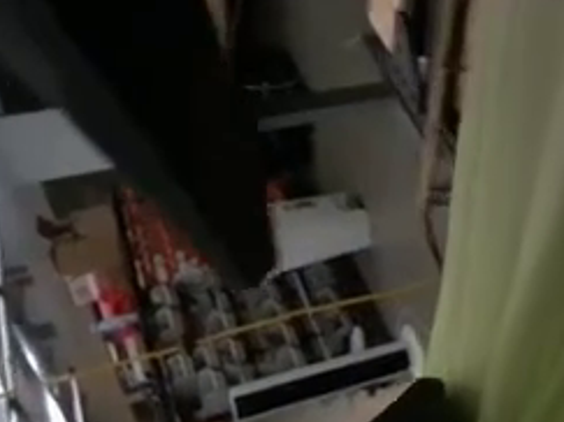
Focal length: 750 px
Query: Estimate how far from the lens pixel (x=530, y=318) is. Reply in plain English.
Result: Pixel (x=530, y=318) sits about 0.080 metres away.
Query: Taking pixel (x=560, y=105) as the closer one, how much farther is pixel (x=256, y=200)? Reply in plain English.
Result: I'd say 0.057 metres.
Query: What's the depth of pixel (x=507, y=246) in this frame? Reply in plain English.
Result: 0.087 metres, roughly.
Query: Which of pixel (x=435, y=399) and pixel (x=463, y=10) is at the front, depth-wise? Reply in plain English.
Result: Pixel (x=435, y=399) is in front.
Query: For this image, determine the depth of pixel (x=481, y=219). Reply in plain English.
Result: About 0.091 metres.
Query: How distant is pixel (x=560, y=105) from pixel (x=256, y=200)? Reply in plain English.
Result: Straight line: 0.068 metres.
